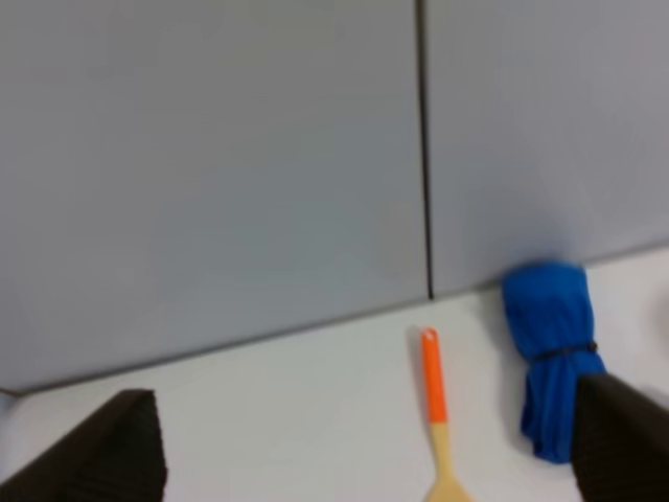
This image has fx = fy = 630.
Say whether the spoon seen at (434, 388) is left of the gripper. no
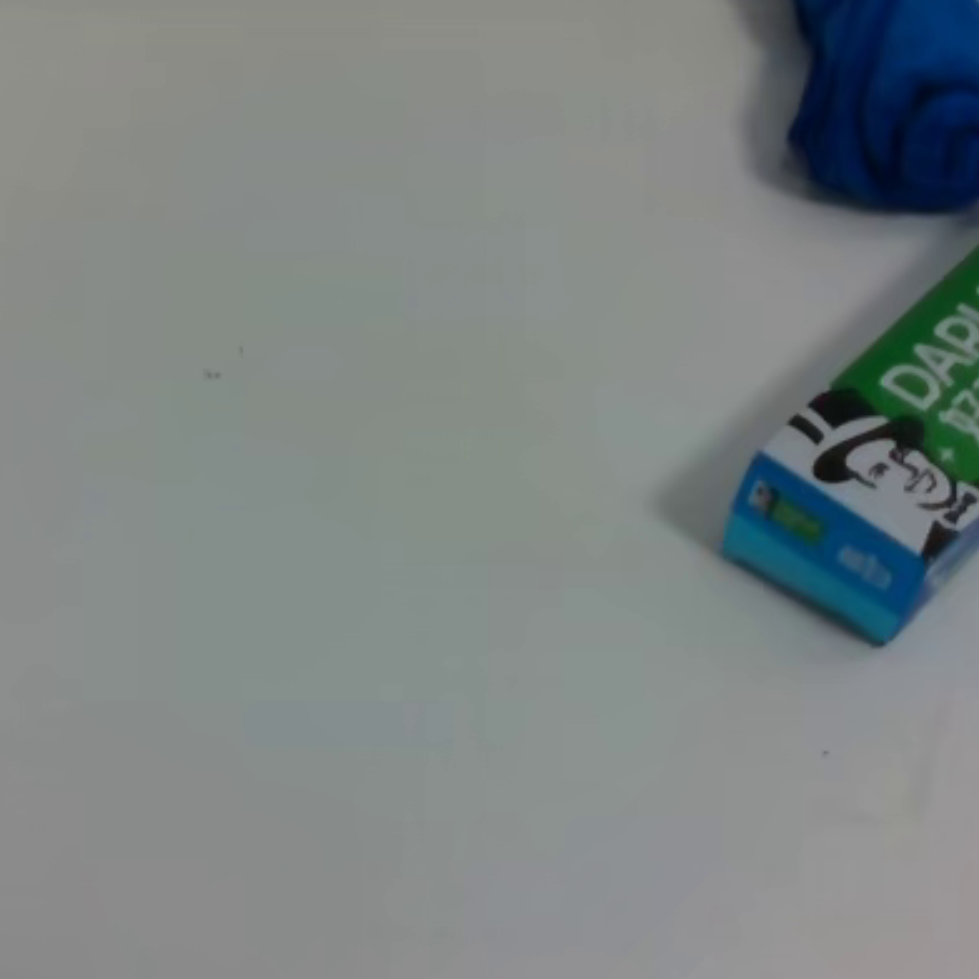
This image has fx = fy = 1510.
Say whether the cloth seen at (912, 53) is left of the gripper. no
